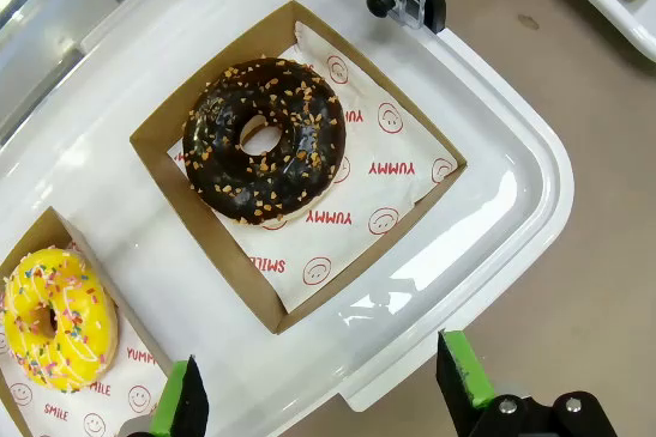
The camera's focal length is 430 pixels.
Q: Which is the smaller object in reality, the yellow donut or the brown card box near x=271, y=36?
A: The yellow donut
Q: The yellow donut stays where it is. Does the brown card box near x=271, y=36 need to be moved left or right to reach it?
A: Left
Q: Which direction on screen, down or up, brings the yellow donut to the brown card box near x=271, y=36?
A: Up
